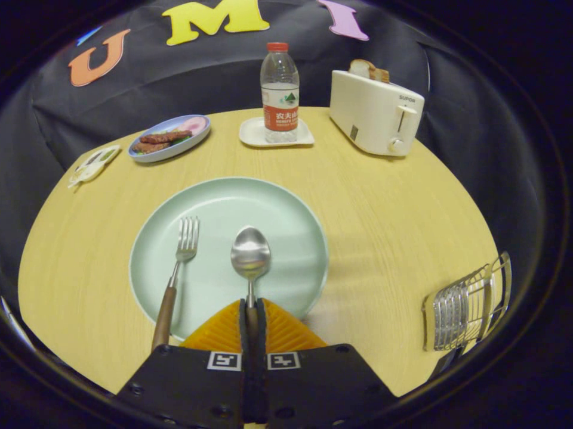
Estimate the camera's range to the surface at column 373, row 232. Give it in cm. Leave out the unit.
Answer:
22.6
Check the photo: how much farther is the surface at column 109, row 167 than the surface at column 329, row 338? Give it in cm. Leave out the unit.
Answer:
18.4
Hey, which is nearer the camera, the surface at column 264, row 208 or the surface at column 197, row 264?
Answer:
surface at column 197, row 264
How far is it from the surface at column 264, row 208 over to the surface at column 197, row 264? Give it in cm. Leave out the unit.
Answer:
11.0
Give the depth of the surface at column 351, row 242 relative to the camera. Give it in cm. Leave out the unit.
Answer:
21.5
